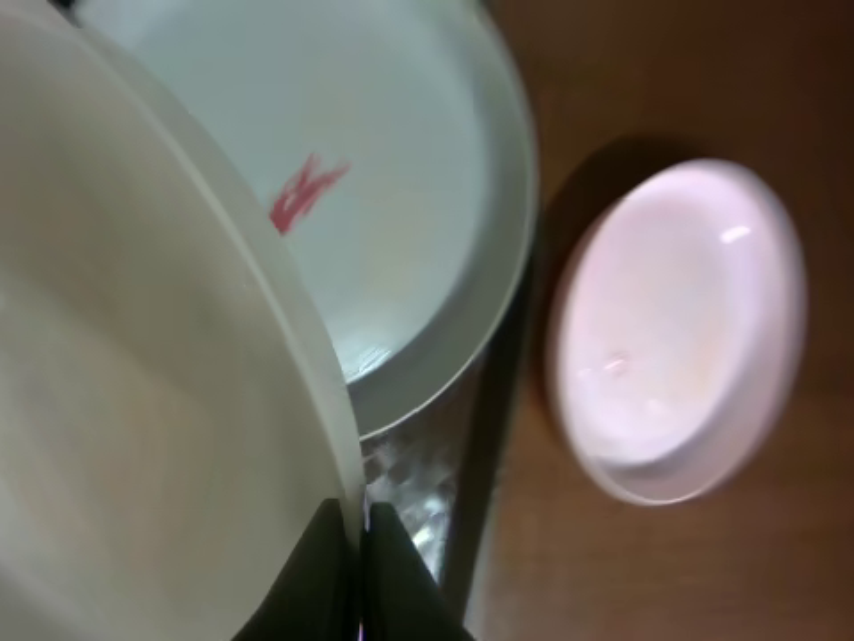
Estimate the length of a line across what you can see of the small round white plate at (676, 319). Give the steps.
Physical size ≈ 18.8 cm
Edges: (635, 500), (719, 161)
Size in the image = √((719 - 635)² + (500 - 161)²) = 349 px
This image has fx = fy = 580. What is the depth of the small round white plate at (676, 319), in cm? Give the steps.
Depth = focal length × physical size / size in the image = 580 × 18.8 / 349 = 31.2 cm
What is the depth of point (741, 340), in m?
0.365
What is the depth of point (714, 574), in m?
0.387
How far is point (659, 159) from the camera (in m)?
0.328
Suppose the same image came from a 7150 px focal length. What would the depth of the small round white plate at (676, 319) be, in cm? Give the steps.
Depth = focal length × physical size / size in the image = 7150 × 18.8 / 349 = 385.2 cm
